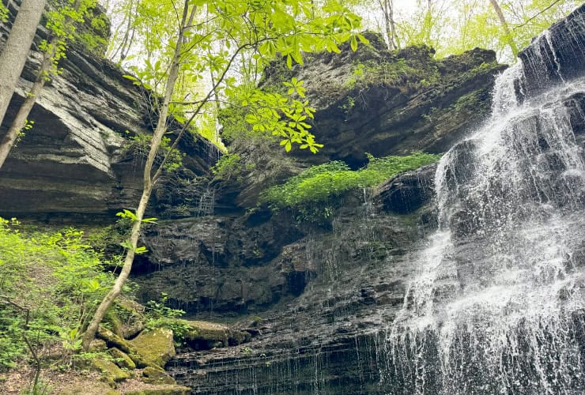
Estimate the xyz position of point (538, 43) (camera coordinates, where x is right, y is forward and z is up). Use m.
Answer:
(9.41, 14.34, 5.91)

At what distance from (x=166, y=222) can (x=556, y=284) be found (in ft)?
40.5

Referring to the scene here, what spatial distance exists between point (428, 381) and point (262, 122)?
6.19 meters

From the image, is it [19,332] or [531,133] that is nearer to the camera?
[19,332]

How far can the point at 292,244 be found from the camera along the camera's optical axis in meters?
13.6

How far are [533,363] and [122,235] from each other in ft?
38.6

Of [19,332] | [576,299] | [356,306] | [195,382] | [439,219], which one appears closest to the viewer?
[19,332]

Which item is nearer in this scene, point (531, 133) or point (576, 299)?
point (576, 299)

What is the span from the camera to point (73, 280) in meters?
6.61

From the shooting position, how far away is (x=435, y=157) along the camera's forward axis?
14.5 metres

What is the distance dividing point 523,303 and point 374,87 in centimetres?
1041

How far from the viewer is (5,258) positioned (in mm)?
6488

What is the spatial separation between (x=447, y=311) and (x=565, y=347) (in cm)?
236

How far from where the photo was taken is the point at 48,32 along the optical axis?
12.0 meters

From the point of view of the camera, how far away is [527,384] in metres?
6.57

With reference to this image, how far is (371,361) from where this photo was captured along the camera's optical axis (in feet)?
27.0

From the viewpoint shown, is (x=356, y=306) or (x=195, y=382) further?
(x=356, y=306)

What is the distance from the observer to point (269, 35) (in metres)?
4.57

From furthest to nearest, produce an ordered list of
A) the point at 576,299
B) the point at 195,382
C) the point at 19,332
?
the point at 195,382 → the point at 576,299 → the point at 19,332

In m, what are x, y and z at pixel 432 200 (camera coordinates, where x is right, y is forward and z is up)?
(4.63, 12.38, -0.09)

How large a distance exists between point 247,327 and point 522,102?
41.7 ft

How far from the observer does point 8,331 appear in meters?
5.97

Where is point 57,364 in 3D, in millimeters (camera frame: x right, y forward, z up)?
(-3524, 5625, -2505)
